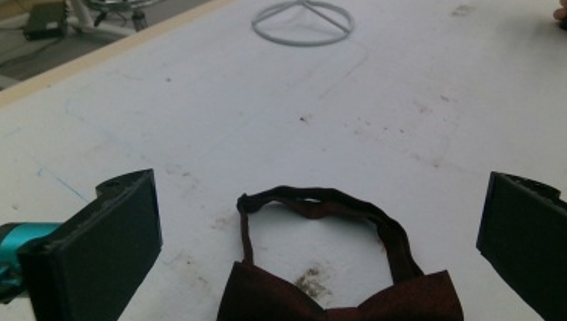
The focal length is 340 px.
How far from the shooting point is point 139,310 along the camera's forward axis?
188 millimetres

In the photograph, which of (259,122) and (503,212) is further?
(259,122)

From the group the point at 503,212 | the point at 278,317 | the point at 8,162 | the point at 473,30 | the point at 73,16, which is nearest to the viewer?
the point at 503,212

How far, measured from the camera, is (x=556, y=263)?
70mm

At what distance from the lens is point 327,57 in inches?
15.34

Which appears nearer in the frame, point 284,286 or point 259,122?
point 284,286

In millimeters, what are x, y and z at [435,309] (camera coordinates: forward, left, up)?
(160, -74, -72)

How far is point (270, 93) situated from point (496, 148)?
0.692 feet

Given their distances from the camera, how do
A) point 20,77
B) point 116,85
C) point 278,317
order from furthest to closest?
point 20,77
point 116,85
point 278,317

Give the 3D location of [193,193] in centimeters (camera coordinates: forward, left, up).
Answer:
(24.9, 6.7, -2.5)

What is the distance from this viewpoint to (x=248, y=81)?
356mm

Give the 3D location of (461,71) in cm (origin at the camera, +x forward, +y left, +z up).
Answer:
(36.8, -19.7, 9.8)

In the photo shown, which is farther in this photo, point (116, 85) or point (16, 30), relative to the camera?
point (16, 30)

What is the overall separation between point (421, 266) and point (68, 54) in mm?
2071

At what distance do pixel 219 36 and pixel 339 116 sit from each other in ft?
0.70

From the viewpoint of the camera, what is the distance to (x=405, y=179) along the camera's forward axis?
0.842 feet

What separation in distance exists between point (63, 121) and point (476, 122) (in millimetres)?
382

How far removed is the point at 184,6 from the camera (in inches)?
86.13

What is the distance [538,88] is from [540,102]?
0.03m

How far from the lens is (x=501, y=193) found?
8.7 centimetres

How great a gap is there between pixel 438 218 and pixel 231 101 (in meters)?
0.21

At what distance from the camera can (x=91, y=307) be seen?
60mm

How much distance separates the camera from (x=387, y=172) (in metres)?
0.26
